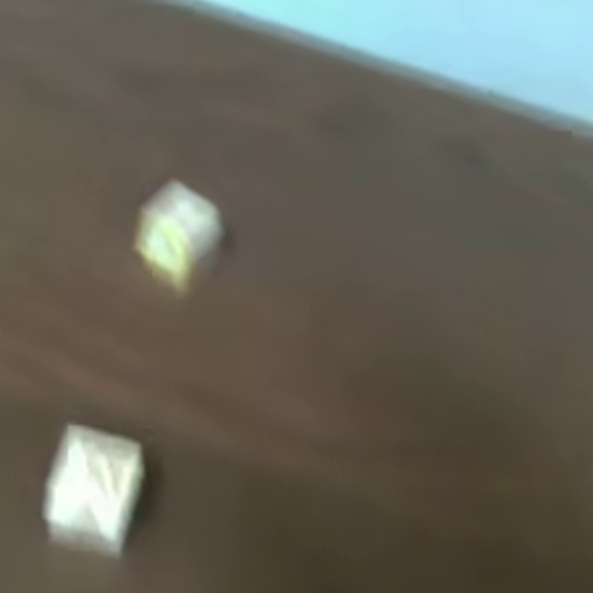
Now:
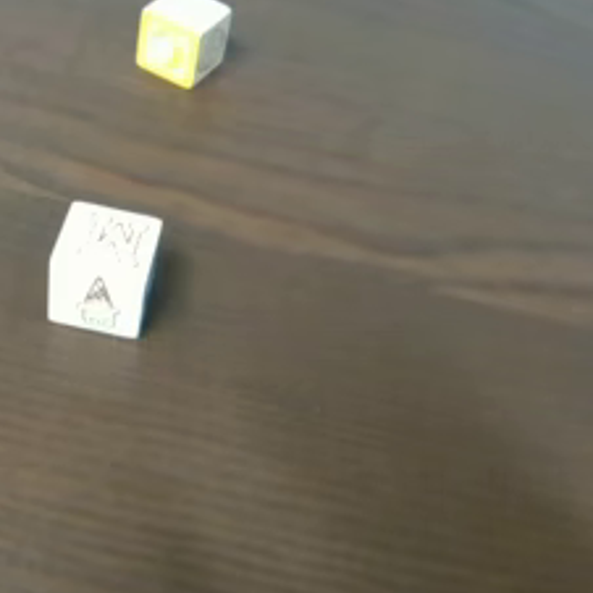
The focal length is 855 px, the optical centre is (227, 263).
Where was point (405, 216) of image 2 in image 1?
[357, 420]
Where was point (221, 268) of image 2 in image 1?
[194, 475]
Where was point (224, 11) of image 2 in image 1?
[213, 213]
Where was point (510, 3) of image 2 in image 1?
[483, 176]
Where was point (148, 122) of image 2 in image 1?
[143, 318]
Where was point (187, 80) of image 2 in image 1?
[179, 269]
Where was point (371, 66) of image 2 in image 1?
[346, 253]
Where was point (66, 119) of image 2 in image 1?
[74, 315]
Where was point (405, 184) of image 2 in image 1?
[361, 386]
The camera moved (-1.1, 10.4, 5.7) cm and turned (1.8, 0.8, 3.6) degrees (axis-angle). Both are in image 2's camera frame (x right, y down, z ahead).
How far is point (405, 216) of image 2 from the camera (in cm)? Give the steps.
In image 1: (357, 420)
Lens distortion: small
Corrected for the turn = (357, 420) rotated by (-1.8, -0.8, -3.6) degrees = (356, 439)
Parallax in y = 439 − 216 = 223 px
Pixels from centre = 439 − 263 = 176 px
Depth = (focal length × move down − pixels from centre × move ahead) / parallax = (855 × 10.4 − 176 × 5.7) / 223 = (8892 − 1003.2) / 223 = 7888.8 / 223 = 35.4 cm
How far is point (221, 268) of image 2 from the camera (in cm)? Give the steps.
In image 1: (194, 475)
Lens distortion: small
Corrected for the turn = (194, 475) rotated by (-1.8, -0.8, -3.6) degrees = (196, 506)
Parallax in y = 506 − 268 = 238 px
Pixels from centre = 506 − 263 = 243 px
Depth = (focal length × move down − pixels from centre × move ahead) / parallax = (855 × 10.4 − 243 × 5.7) / 238 = (8892 − 1385.1) / 238 = 7506.9 / 238 = 31.5 cm
